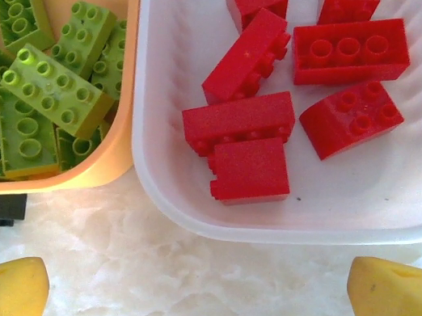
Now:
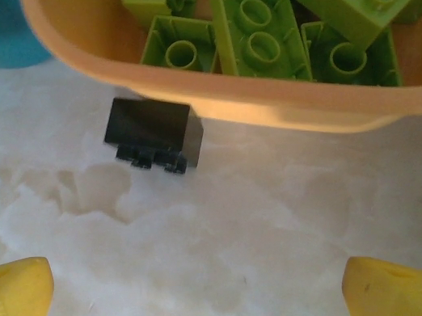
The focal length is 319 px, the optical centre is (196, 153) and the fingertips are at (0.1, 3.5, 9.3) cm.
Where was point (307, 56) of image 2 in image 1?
[58, 148]
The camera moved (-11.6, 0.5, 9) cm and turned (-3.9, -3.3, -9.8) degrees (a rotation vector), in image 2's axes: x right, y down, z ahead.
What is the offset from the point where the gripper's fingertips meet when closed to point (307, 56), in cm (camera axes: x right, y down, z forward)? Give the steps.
Same point in image 1: (58, 148)
Lens distortion: small
With the camera's turn undone = (58, 148) rotated by (3.9, 3.3, 9.8) degrees = (83, 105)
Disparity in x = 83 - 307 = -224 px
Pixels from centre = 83 - 196 = -113 px
Depth = (focal length * move right - pixels from centre * move ahead) / disparity = (319 * (-11.6) - (-113) * 9) / (-224) = (-3700.4 - (-1017)) / (-224) = -2683.4 / (-224) = 12.0 cm
Right of the camera = (x - centre x) * depth / focal length = (307 - 196) * 12.0 / 319 = 4.2 cm
Down from the camera = (y - centre y) * depth / focal length = (56 - 153) * 12.0 / 319 = -3.6 cm
From the fingertips = (right, down, depth) - fingertips = (4.2, -3.6, 12.0) - (0.1, 3.5, 9.3) = (4.1, -7.1, 2.7) cm
Is that point where the fingertips would close? no
